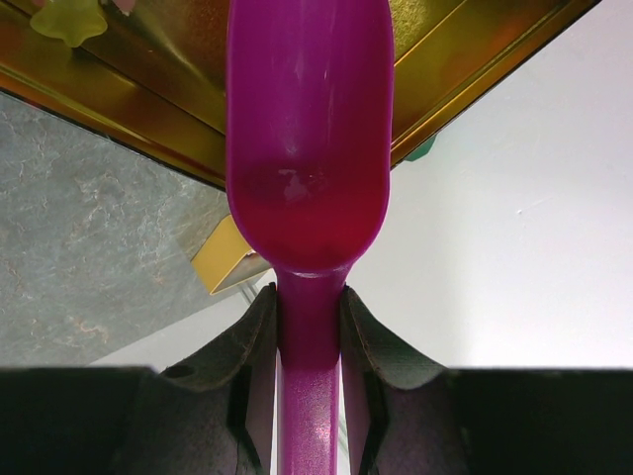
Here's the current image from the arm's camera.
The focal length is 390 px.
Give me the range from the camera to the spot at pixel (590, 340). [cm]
51.6 cm.

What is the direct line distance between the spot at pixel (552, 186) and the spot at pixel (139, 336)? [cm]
69.2 cm.

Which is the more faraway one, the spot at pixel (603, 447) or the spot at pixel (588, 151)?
The spot at pixel (588, 151).

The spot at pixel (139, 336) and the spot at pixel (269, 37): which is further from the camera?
The spot at pixel (139, 336).

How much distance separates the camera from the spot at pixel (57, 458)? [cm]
2.9 cm.

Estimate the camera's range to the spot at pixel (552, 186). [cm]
49.9 cm.

